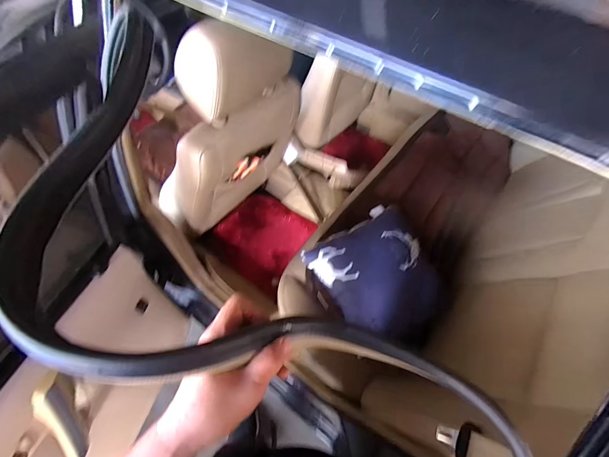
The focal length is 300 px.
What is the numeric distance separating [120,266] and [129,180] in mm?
185

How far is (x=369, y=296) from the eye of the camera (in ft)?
2.727

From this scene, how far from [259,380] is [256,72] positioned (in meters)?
0.681

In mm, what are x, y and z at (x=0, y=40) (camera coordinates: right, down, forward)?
(-1231, -760, 1212)

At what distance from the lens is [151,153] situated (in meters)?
1.331

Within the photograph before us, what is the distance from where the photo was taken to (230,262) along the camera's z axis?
4.585 feet

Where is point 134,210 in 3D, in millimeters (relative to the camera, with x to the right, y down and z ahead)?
(-397, -43, 705)

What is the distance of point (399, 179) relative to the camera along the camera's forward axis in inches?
45.84

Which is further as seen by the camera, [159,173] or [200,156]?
[159,173]

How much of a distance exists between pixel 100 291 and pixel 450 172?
1152 mm

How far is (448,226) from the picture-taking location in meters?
1.088

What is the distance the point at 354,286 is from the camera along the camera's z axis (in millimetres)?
836

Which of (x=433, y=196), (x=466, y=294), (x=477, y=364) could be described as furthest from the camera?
(x=433, y=196)

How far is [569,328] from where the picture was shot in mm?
603

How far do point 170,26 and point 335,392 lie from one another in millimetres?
1496

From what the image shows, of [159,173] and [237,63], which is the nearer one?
[237,63]

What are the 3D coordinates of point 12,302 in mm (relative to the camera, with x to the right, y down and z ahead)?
(-227, 57, 237)

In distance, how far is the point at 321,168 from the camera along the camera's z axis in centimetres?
141.6

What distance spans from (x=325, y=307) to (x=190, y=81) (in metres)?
0.685

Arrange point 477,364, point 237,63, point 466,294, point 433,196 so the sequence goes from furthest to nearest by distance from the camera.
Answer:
point 433,196 → point 466,294 → point 477,364 → point 237,63

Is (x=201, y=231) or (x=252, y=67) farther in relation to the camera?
(x=201, y=231)

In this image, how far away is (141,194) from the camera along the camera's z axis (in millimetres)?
711

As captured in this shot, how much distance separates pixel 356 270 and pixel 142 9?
1224 millimetres
